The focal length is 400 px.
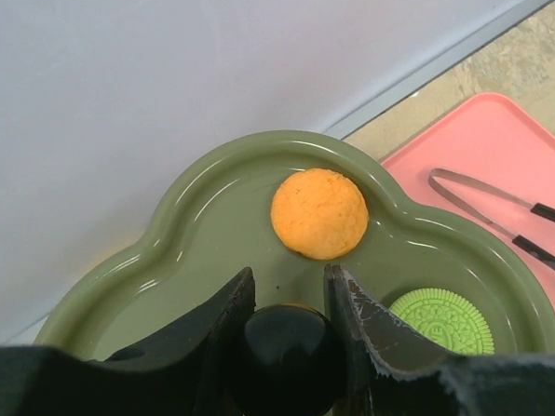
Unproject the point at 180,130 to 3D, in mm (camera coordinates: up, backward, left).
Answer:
(68, -364, 85)

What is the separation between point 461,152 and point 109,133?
1.188 feet

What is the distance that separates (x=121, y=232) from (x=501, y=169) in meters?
0.42

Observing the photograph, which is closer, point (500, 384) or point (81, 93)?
point (500, 384)

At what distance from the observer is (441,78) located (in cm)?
48.3

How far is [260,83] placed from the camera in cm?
37.5

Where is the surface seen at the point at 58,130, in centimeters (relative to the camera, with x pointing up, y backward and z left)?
(5.5, -29.8, 15.5)

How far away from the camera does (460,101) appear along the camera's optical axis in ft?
1.53

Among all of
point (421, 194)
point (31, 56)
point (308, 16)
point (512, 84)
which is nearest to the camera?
point (31, 56)

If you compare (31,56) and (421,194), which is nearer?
(31,56)

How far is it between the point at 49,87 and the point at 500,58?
19.43 inches

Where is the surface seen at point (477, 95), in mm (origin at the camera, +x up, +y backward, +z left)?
(136, -458, -241)

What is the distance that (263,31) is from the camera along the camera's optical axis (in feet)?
1.08

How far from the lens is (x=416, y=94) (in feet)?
1.57

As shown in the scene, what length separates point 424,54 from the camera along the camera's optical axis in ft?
1.62

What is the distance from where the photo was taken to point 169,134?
36.0 centimetres

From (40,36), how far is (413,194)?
35.4 centimetres

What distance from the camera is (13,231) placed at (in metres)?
0.35

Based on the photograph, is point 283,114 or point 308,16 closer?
point 308,16

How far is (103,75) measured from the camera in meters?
0.28

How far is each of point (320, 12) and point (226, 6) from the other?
9.5cm

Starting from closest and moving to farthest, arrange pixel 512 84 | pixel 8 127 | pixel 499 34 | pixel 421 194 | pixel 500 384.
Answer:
pixel 500 384 < pixel 8 127 < pixel 421 194 < pixel 512 84 < pixel 499 34

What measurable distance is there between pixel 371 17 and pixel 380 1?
16mm
